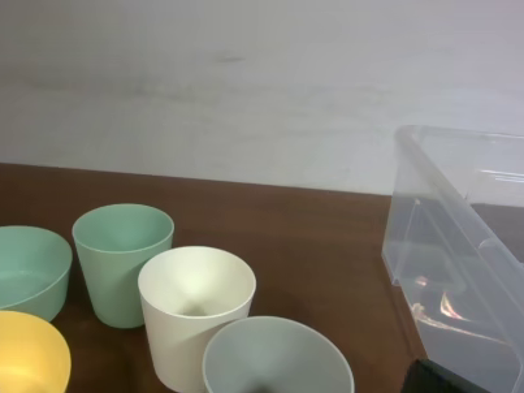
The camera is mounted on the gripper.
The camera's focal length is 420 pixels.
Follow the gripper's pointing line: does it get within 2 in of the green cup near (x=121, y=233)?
no
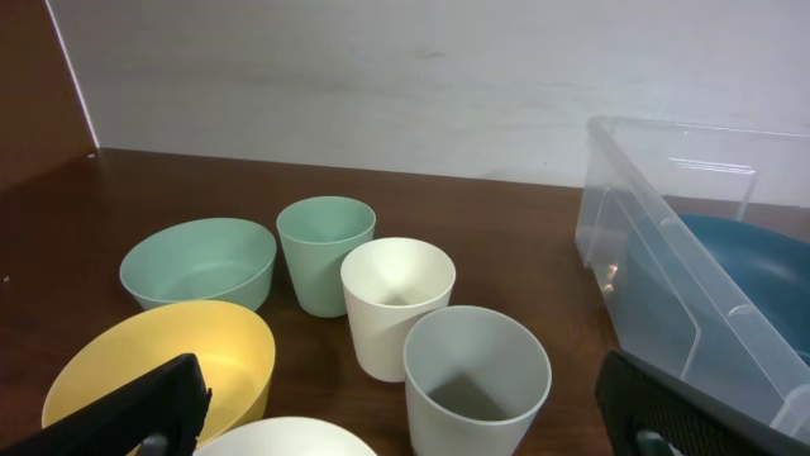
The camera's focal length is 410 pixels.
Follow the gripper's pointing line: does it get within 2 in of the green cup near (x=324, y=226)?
no
